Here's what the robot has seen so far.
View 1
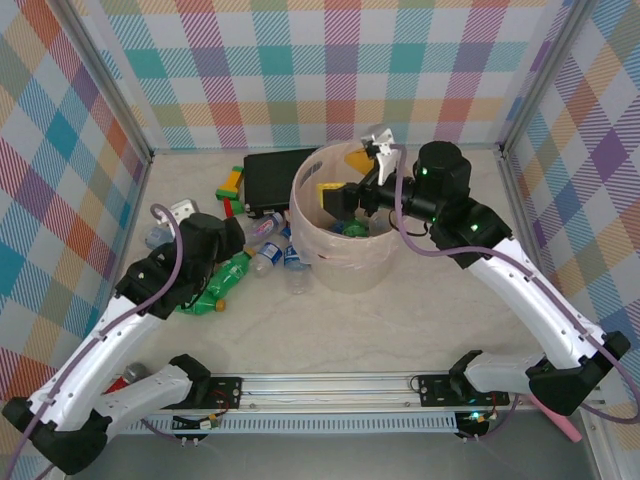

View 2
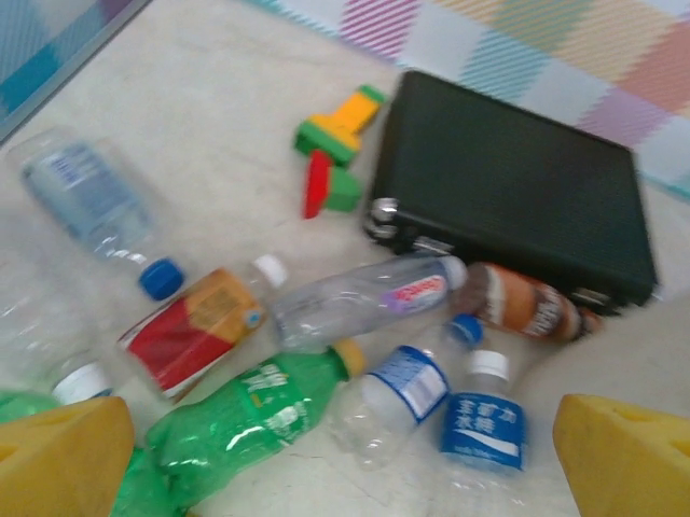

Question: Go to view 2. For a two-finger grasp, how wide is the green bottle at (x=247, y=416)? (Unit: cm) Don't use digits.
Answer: six centimetres

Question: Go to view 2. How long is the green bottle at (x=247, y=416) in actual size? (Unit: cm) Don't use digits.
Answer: fourteen centimetres

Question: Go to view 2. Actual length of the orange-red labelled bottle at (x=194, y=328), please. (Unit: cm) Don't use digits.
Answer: thirteen centimetres

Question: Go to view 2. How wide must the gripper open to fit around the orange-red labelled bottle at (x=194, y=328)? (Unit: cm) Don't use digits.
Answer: five centimetres

